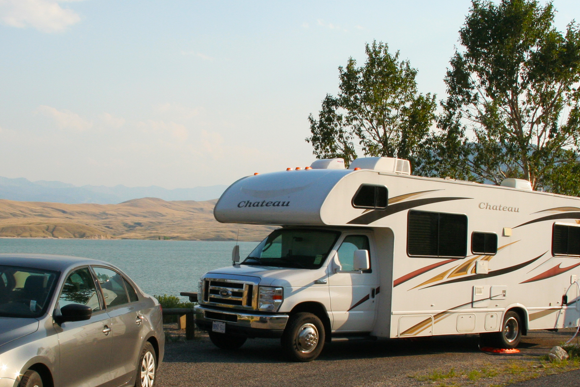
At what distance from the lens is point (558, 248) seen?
15736mm

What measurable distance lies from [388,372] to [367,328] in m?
1.62

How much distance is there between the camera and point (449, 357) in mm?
13329

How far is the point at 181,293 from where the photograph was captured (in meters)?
13.5

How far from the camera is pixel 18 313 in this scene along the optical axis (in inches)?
241

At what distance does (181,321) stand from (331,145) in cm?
1474

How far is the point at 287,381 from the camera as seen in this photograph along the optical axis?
387 inches

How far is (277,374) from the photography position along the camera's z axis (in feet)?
34.2

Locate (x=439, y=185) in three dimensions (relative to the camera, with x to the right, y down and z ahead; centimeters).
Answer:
(270, -12, 1348)

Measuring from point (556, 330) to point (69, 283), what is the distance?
41.7 ft

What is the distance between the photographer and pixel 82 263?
23.6 ft

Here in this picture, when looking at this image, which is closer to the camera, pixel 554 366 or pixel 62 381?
pixel 62 381

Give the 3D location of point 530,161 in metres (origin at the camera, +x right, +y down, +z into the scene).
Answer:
(9.48, -1.24, 29.78)

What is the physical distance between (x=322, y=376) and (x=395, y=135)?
60.6ft

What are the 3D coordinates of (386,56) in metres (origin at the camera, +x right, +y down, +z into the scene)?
(3.48, -4.93, 27.35)

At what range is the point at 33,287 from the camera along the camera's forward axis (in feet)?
21.4

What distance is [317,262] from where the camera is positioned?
12.1 m

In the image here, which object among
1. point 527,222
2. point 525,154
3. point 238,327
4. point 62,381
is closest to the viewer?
point 62,381

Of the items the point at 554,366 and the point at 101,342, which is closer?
the point at 101,342

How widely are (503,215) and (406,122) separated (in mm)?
13563

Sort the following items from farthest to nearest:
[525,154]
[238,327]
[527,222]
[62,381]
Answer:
1. [525,154]
2. [527,222]
3. [238,327]
4. [62,381]

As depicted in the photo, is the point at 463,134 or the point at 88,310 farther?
the point at 463,134

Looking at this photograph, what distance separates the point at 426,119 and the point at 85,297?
73.2 feet
